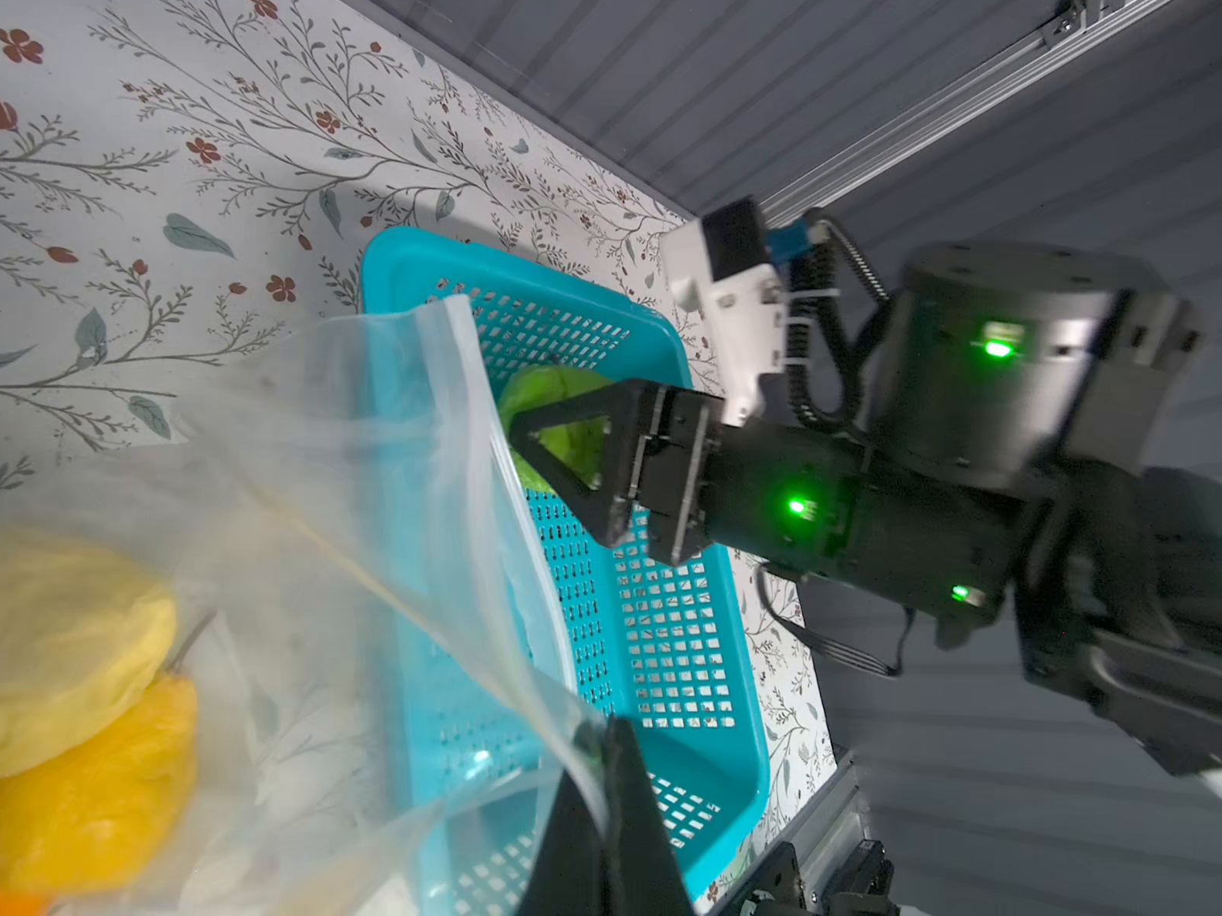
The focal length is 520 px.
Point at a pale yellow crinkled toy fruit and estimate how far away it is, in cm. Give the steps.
Position in the image: (17, 635)
Opposite edges: (18, 528), (18, 772)
Size in the image = 772 - 528 = 244 px
True size ≈ 7.8 cm
Depth = focal length · true size / size in the image = 520 · 7.8 / 244 = 16.6 cm
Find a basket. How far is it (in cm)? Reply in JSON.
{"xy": [659, 644], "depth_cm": 42.1}
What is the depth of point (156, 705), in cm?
18.7
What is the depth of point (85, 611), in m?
0.173
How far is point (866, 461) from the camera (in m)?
0.199
